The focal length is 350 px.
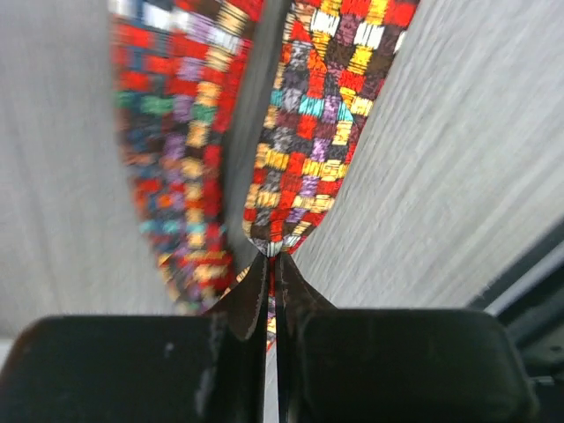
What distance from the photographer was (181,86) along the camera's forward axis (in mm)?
115

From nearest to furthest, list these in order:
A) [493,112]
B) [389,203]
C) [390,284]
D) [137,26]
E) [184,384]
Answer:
[184,384] < [137,26] < [493,112] < [389,203] < [390,284]

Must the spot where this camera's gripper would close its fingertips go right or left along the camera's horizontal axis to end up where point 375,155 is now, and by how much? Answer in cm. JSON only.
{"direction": "right", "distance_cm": 4.0}

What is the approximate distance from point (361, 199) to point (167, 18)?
99 mm

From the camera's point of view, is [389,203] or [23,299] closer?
[389,203]

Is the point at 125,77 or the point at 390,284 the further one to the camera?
the point at 390,284

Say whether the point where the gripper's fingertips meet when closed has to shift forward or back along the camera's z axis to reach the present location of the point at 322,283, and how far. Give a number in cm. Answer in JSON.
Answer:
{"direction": "forward", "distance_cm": 3.9}

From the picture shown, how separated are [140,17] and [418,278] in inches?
6.65

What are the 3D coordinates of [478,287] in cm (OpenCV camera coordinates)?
(10.7, 4.1, 18.7)

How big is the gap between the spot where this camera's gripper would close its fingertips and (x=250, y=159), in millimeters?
42

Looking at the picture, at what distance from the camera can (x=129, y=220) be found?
163 millimetres

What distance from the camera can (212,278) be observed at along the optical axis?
0.556 feet

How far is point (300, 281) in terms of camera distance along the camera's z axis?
0.347 feet

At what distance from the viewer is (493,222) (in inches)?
6.17

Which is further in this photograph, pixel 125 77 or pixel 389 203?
pixel 389 203

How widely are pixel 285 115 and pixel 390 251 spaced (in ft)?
0.299

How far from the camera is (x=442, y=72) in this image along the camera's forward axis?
11.5 cm

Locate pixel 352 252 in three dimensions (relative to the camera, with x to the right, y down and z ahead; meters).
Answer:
(0.035, 0.019, 0.172)

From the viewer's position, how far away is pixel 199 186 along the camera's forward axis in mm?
140

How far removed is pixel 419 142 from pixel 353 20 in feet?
0.173

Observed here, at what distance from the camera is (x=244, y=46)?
0.359 ft

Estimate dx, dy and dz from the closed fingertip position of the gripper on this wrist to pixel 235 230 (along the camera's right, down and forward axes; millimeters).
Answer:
(-19, -10, 13)

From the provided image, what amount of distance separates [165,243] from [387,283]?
11.7 cm

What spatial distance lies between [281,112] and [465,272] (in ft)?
0.433

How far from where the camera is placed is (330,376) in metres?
0.036

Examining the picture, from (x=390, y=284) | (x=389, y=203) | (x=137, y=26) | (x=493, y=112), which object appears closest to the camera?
(x=137, y=26)

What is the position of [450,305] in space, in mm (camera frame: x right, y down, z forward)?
(97, 53, 198)
